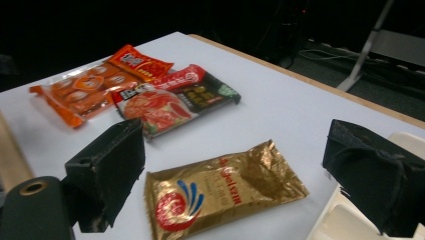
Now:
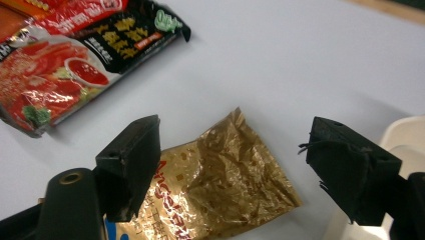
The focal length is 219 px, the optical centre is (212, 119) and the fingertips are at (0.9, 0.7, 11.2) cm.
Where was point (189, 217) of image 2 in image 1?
[241, 190]
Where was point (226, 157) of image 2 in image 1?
[262, 165]
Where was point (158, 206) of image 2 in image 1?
[223, 181]
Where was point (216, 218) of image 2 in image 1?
[256, 193]
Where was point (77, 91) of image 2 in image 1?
[173, 119]
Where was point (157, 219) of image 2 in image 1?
[222, 188]
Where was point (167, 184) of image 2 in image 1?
[229, 170]
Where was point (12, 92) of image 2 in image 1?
[134, 114]
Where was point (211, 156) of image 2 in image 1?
[253, 162]
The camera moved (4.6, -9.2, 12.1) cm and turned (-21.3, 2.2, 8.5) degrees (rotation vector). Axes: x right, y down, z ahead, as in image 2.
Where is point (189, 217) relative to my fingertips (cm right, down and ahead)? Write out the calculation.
In image 1: (241, 190)
Lens distortion: small
Without the rotation = (241, 190) rotated by (21.3, -2.2, -8.5) degrees = (235, 102)
Parallax in y = 102 - 217 = -115 px
Pixels from centre = 102 - 119 = -17 px
Depth = (focal length · move down - pixels from centre · move ahead) / parallax = (219 · (-9.2) - (-17) · 12.1) / (-115) = (-2014.8 - (-205.7)) / (-115) = -1809.1 / (-115) = 15.7 cm
Right of the camera = (x - centre x) · depth / focal length = (189 - 212) · 15.7 / 219 = -1.6 cm
Down from the camera = (y - centre y) · depth / focal length = (217 - 119) · 15.7 / 219 = 7.0 cm
Offset = (right, down, depth) - fingertips = (-1.6, 7.0, 15.7) - (0.9, 0.7, 11.2) = (-2.5, 6.3, 4.5) cm
Between the fingers? no
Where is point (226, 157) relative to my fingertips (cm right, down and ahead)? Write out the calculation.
In image 1: (262, 165)
Lens distortion: small
Without the rotation = (262, 165) rotated by (21.3, -2.2, -8.5) degrees = (253, 76)
Parallax in y = 76 - 157 = -81 px
Pixels from centre = 76 - 119 = -43 px
Depth = (focal length · move down - pixels from centre · move ahead) / parallax = (219 · (-9.2) - (-43) · 12.1) / (-81) = (-2014.8 - (-520.3)) / (-81) = -1494.5 / (-81) = 18.5 cm
Right of the camera = (x - centre x) · depth / focal length = (226 - 212) · 18.5 / 219 = 1.2 cm
Down from the camera = (y - centre y) · depth / focal length = (157 - 119) · 18.5 / 219 = 3.2 cm
Offset = (right, down, depth) - fingertips = (1.2, 3.2, 18.5) - (0.9, 0.7, 11.2) = (0.3, 2.5, 7.3) cm
Between the fingers? no
